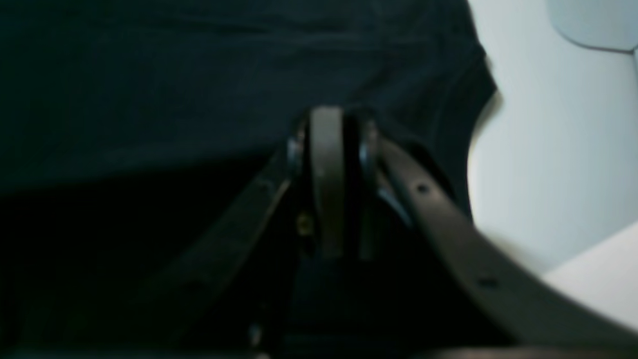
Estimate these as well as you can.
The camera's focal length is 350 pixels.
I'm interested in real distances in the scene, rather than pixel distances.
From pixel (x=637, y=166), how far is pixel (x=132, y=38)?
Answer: Around 33.8 cm.
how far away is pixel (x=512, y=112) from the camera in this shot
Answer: Around 22.4 cm.
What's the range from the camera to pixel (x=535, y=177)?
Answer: Around 21.1 cm.
